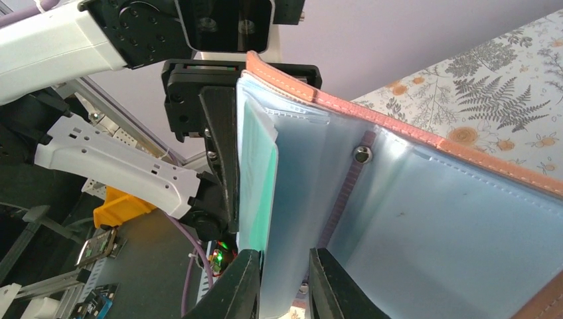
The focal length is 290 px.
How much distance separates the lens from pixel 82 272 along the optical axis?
69.4cm

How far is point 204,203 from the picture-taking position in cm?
41.9

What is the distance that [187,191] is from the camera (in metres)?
0.412

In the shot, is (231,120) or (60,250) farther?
(60,250)

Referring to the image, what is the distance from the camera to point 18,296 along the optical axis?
0.783 meters

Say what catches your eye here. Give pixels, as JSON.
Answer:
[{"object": "teal credit card", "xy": [257, 166]}]

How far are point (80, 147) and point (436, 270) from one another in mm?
402

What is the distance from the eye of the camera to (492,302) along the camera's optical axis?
9.5cm

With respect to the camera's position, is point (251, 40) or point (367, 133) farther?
point (251, 40)

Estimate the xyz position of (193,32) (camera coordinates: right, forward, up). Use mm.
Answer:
(-46, 145, 66)

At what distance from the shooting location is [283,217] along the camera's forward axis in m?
0.105

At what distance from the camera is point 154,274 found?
0.589m

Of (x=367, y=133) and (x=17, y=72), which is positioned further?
(x=17, y=72)

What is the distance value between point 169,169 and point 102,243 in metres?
0.494

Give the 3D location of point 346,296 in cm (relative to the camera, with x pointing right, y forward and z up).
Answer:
(1.4, 6.1, -2.9)

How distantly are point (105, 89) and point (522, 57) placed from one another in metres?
0.839

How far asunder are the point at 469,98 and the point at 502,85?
50 mm

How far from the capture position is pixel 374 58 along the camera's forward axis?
0.600m
